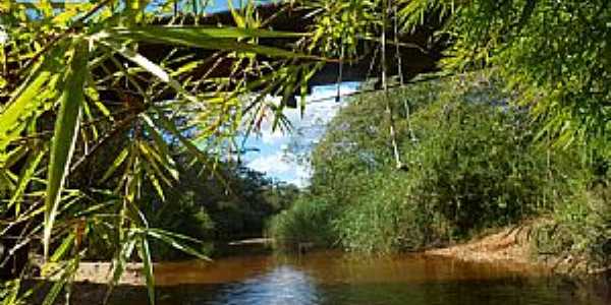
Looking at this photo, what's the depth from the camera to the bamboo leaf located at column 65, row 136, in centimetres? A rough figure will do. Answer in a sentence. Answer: Relative to the camera, the bamboo leaf located at column 65, row 136 sits at a depth of 86cm.
